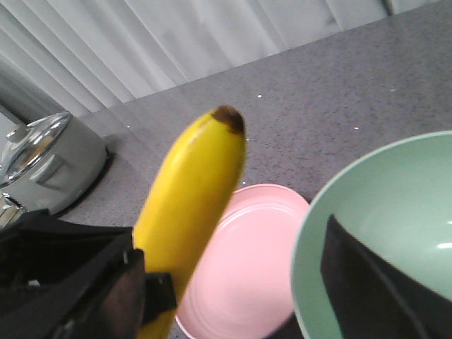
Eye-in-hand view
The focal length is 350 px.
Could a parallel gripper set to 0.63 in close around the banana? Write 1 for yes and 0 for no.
0
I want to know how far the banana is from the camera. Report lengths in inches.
6
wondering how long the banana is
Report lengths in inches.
4
